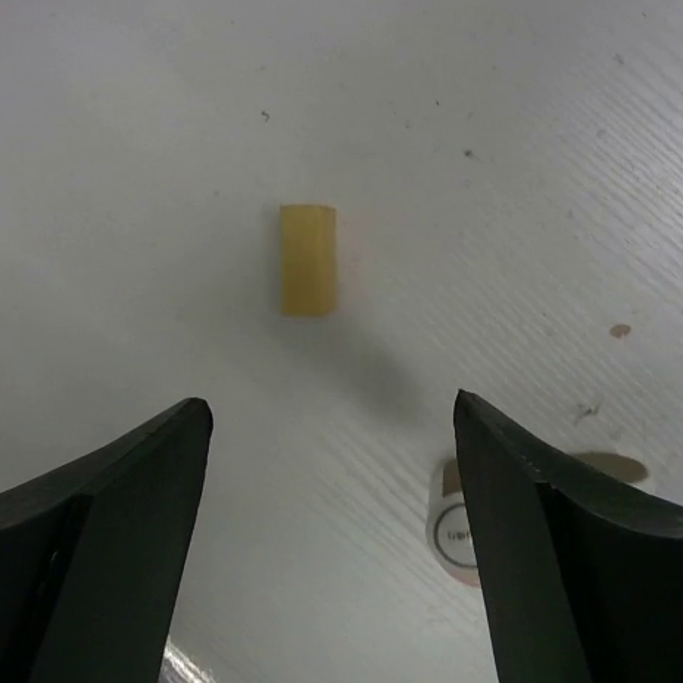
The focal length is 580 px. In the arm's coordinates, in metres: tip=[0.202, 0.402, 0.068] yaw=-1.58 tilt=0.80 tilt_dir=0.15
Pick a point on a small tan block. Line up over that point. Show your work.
Small tan block: pixel (308, 225)
Where the gripper would land: (358, 381)
Error right in the image ≈ -0.010 m
Error up in the image ≈ 0.048 m
Image right, in the arm's axes = (cos(yaw), sin(yaw)) = (cos(-1.58), sin(-1.58)) = (-0.009, -1.000)
Image up, in the arm's axes = (-sin(yaw), cos(yaw)) = (1.000, -0.009)
Move = error right * image right + error up * image up = -0.010 * (-0.009, -1.000) + 0.048 * (1.000, -0.009) = (0.048, 0.010) m
Goal = tip + move = (0.202, 0.402) + (0.048, 0.010) = (0.250, 0.412) m
Length of the move = sqrt(0.048^2 + 0.010^2) = 0.049 m
Lined up before moving (within 0.02 m)? 0.049 >= 0.02, so no
